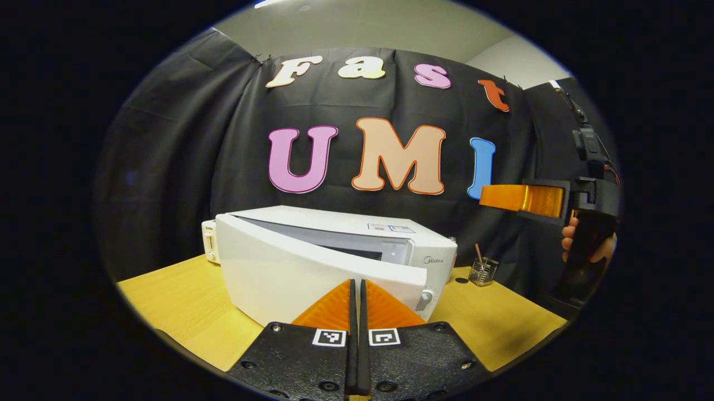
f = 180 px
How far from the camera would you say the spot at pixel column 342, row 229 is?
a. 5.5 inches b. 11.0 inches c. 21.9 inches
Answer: b
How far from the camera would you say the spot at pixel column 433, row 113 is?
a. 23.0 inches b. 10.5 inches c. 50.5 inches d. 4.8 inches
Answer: a
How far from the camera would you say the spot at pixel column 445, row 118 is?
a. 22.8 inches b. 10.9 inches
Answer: a
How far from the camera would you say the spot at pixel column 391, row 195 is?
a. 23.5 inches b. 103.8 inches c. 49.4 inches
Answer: a
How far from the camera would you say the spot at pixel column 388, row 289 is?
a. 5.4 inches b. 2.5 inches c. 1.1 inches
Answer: a
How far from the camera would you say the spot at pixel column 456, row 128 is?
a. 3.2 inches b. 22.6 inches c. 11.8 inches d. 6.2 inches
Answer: b
